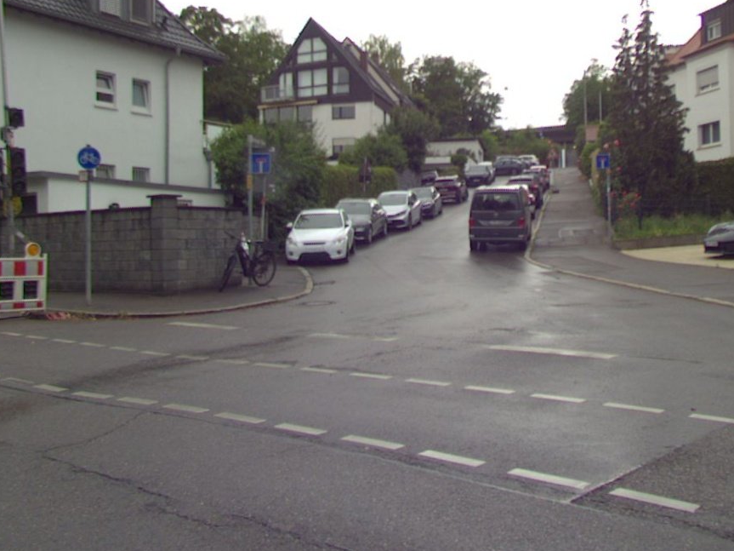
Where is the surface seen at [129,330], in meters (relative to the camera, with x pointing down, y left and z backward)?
(0.82, 3.76, -13.94)

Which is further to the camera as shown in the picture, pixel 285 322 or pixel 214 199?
pixel 214 199

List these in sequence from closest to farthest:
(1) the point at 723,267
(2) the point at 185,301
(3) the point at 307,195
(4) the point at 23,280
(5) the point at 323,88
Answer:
(4) the point at 23,280, (2) the point at 185,301, (1) the point at 723,267, (3) the point at 307,195, (5) the point at 323,88

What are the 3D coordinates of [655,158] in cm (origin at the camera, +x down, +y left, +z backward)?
(-406, -1033, -2960)

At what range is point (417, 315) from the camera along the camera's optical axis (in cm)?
1389

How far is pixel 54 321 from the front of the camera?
15.0 m

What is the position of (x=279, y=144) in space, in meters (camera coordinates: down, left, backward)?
(-4.31, 2.93, -28.71)

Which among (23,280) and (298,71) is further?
(298,71)

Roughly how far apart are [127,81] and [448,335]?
65.5ft

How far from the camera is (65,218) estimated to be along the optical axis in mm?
18902

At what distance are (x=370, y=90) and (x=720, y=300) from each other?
55662 millimetres

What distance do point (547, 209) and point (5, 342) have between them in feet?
112

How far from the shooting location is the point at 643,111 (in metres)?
30.2

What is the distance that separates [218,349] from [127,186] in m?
18.1

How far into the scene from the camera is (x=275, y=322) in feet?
46.2

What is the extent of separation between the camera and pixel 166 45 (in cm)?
2867

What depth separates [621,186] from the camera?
2964 centimetres

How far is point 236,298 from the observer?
57.3 feet

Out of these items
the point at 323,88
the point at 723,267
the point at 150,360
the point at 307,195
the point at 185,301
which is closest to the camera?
the point at 150,360

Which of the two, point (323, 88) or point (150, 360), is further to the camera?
point (323, 88)

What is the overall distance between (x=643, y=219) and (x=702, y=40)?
20.9m

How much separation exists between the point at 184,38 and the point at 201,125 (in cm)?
304

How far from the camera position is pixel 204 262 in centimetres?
1780
